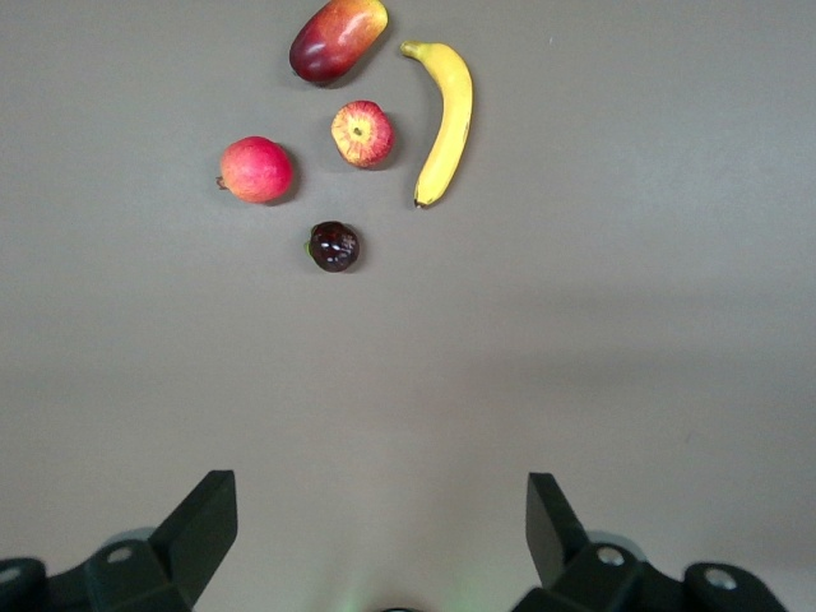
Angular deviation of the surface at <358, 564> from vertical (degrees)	90
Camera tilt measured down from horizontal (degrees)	81
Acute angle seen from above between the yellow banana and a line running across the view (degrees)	85
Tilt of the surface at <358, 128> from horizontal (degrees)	3
